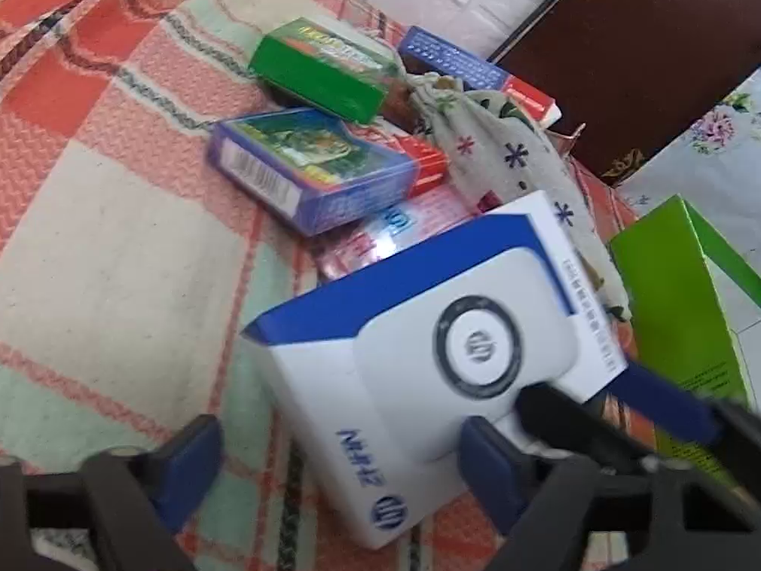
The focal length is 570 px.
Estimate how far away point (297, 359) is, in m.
0.15
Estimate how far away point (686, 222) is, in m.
0.32
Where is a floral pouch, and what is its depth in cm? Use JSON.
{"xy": [505, 141], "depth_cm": 23.5}
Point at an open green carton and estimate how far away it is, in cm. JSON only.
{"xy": [714, 330], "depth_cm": 27.9}
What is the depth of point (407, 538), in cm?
18.2
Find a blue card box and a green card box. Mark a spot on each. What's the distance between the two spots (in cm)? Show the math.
Blue card box: at (310, 168), depth ≈ 19.9 cm
Green card box: at (325, 69), depth ≈ 22.8 cm
Difference in the image plane ≈ 5.1 cm
Depth difference = 22.8 − 19.9 = 2.9 cm
Straight-line distance = √(difference in the image plane² + depth difference²) = √(5.1² + 2.9²) = 5.9 cm
